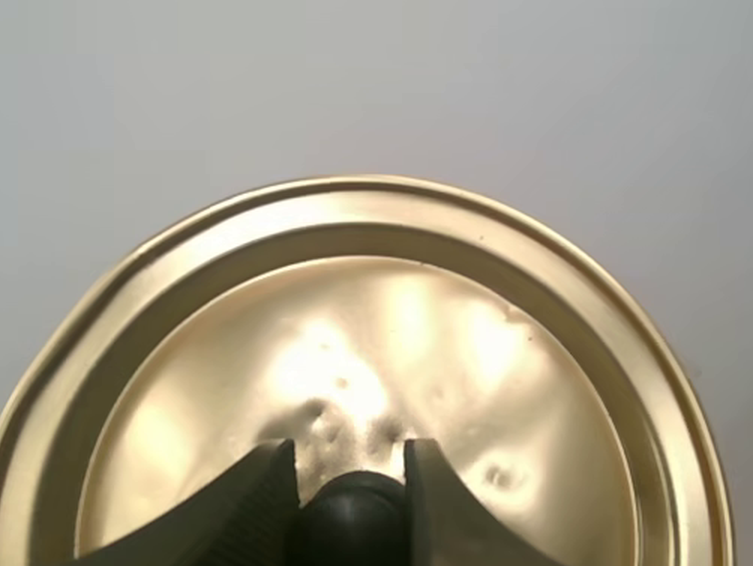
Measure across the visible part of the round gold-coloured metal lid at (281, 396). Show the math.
Actual size ≈ 15.6 cm
Edge pixels: (30, 369), (712, 444)
Size in pixels = √((712 − 30)² + (444 − 369)²) = 686 px
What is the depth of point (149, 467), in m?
0.14
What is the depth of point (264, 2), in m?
0.37
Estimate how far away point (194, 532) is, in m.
0.08
